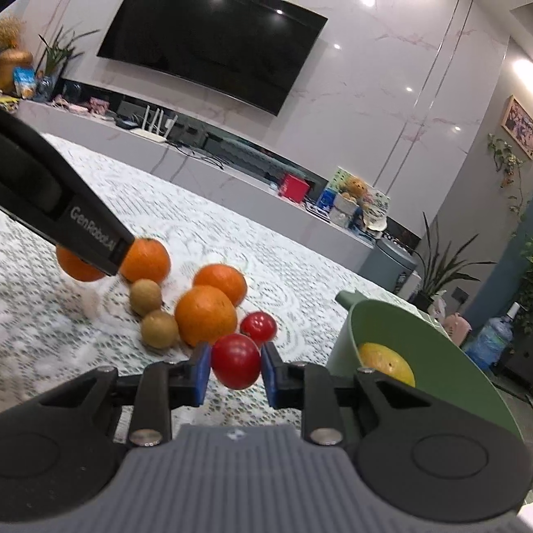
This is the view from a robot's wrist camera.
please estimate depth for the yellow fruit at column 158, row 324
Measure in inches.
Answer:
7.7 in, roughly.
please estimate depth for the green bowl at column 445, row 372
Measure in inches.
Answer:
9.3 in, roughly.
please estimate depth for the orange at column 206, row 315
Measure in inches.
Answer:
8.2 in, roughly.
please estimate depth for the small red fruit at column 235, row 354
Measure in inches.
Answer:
5.7 in, roughly.
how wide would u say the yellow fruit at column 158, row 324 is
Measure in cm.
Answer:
Roughly 2.5 cm.
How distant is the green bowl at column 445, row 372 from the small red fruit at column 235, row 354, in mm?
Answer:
Estimated: 227 mm.
